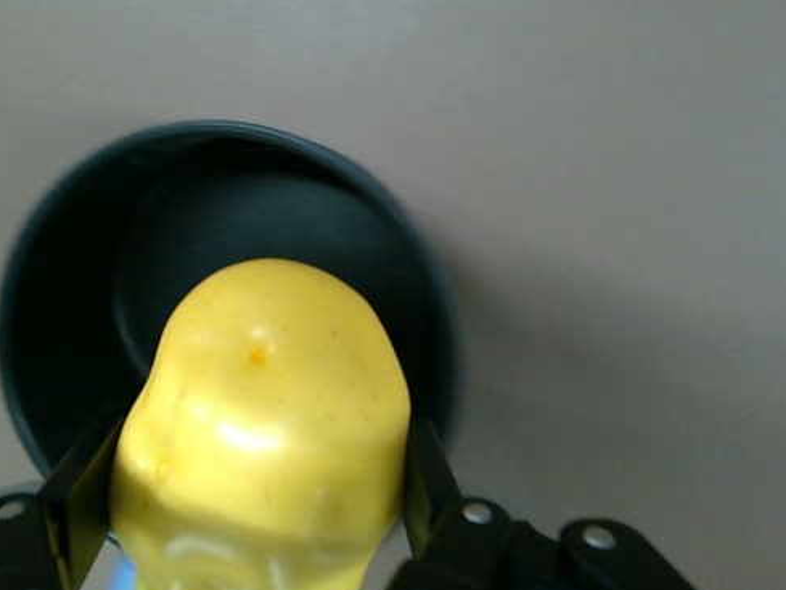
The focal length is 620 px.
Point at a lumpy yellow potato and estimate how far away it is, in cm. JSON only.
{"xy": [264, 433], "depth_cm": 12.7}
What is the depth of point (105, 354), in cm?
28.5
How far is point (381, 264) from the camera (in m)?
0.286
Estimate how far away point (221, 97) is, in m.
0.290
